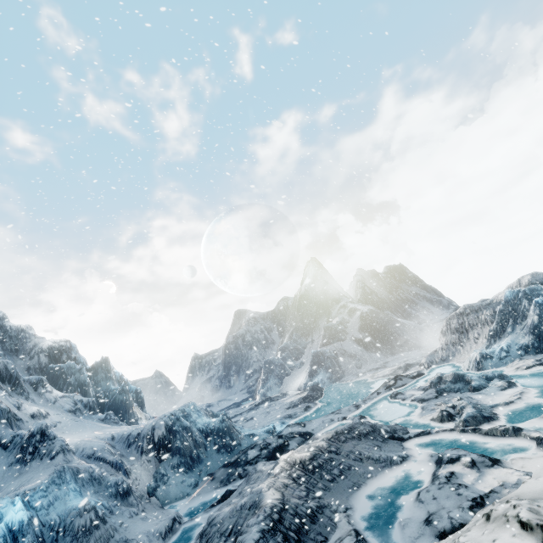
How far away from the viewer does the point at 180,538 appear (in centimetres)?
1348

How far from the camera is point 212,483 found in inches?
722

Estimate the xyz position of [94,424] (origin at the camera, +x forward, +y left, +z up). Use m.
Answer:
(26.58, 17.32, -14.99)

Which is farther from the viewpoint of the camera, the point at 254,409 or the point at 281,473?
the point at 254,409

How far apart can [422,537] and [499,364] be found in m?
20.1

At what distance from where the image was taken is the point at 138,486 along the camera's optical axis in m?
18.3

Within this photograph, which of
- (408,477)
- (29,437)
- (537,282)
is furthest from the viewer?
(537,282)

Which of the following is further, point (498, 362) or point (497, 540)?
point (498, 362)

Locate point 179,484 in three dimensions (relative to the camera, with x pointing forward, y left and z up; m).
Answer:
(18.92, 6.42, -14.87)

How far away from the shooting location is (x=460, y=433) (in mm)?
13445

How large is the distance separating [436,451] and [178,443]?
18194 millimetres

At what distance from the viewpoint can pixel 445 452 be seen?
1167 cm

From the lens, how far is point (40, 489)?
1352 cm

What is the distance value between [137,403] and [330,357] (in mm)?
32732

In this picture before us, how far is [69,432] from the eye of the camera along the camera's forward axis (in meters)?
24.0

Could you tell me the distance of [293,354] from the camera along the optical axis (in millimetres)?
66750

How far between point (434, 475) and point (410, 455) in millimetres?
2446

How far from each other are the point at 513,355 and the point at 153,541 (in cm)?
2784

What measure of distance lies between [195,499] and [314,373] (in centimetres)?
3540

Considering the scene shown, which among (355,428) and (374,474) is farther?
(355,428)

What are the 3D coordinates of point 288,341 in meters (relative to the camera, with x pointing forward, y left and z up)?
(69.94, -4.48, -18.03)

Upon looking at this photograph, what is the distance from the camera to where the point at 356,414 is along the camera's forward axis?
76.9 ft

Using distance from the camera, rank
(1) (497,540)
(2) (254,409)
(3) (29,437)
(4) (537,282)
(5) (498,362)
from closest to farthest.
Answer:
(1) (497,540)
(3) (29,437)
(5) (498,362)
(4) (537,282)
(2) (254,409)
